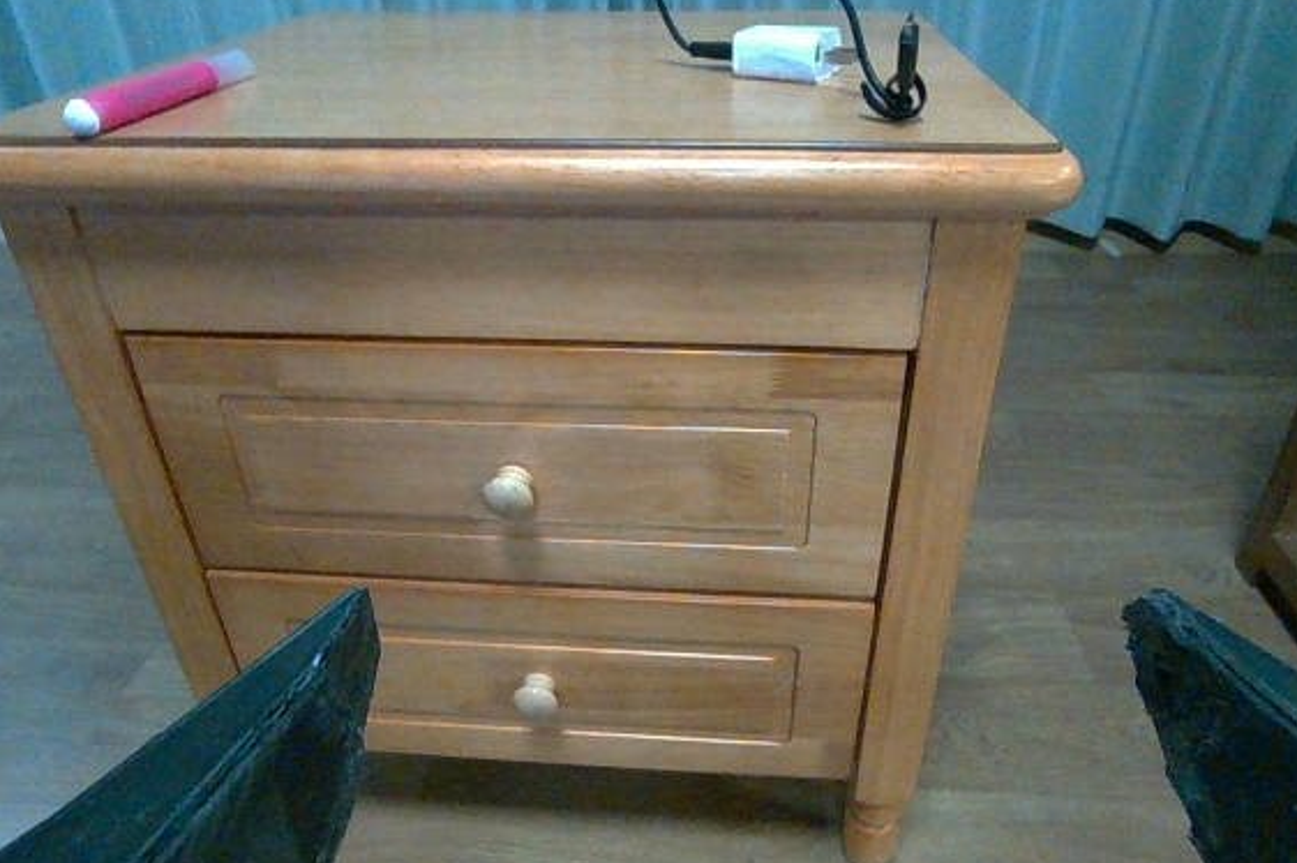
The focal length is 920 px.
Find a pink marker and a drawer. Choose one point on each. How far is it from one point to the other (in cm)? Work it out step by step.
Pink marker: pixel (132, 100), depth ~ 39.3 cm
Drawer: pixel (679, 469), depth ~ 44.3 cm
Difference across the image ~ 28.7 cm
Depth difference = 44.3 - 39.3 = 5.0 cm
Total distance = sqrt(difference across the image**2 + depth difference**2) = sqrt(28.7**2 + 5.0**2) = 29.1 cm
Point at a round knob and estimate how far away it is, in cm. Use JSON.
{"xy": [536, 700], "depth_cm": 51.4}
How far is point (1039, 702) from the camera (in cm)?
73.8
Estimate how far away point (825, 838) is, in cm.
63.9
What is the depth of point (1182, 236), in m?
1.590
